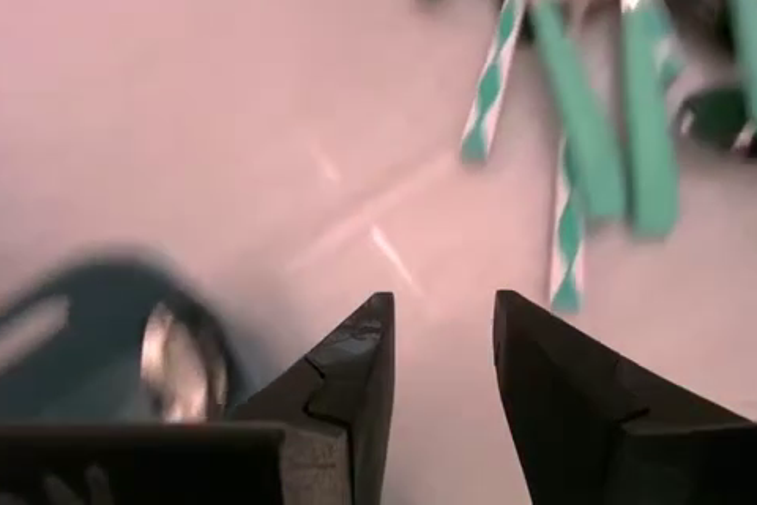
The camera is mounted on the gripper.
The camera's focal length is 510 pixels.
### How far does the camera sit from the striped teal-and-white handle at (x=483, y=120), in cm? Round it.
It's 24 centimetres away.

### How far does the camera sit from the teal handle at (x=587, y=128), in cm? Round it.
It's 23 centimetres away.

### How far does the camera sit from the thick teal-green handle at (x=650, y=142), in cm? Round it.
It's 23 centimetres away.

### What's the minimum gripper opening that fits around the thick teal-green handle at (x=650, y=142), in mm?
It measures about 17 millimetres.

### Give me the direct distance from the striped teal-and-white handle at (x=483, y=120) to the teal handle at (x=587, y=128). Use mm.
Just about 47 millimetres.

